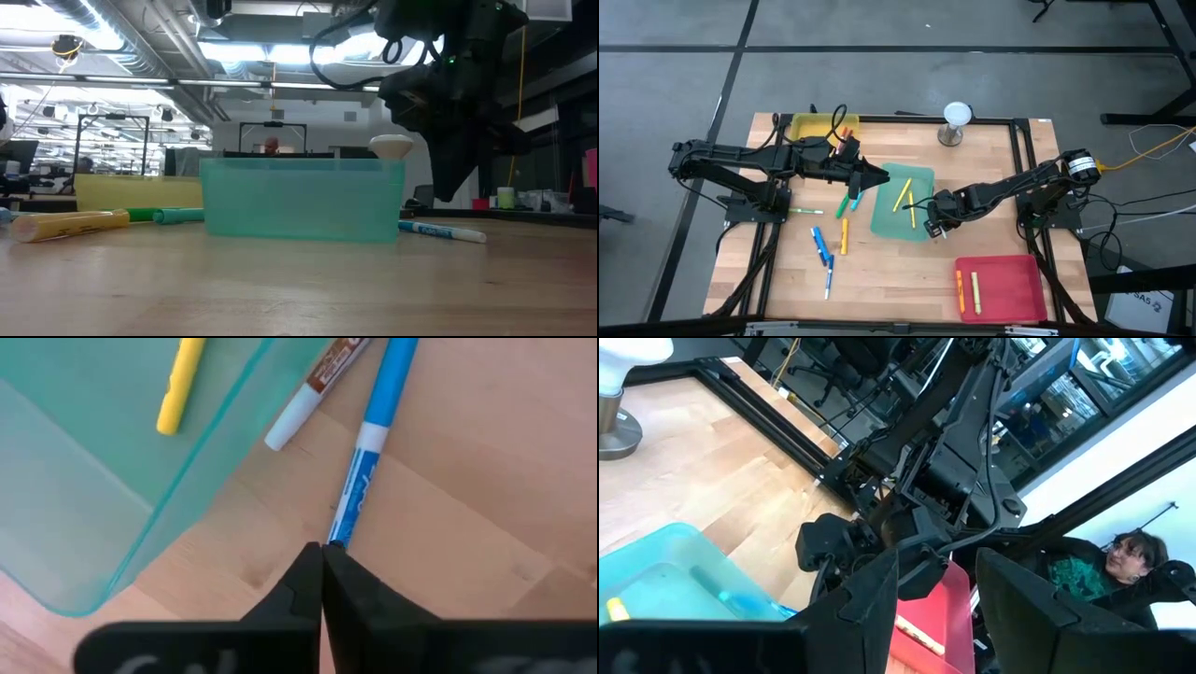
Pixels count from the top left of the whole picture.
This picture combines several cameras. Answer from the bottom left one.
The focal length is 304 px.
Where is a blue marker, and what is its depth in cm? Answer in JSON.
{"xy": [374, 441], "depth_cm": 12.3}
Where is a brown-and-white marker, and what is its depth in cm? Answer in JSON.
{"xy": [313, 390], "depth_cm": 12.5}
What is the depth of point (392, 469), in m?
0.131
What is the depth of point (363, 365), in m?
0.124
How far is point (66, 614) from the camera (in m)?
0.205
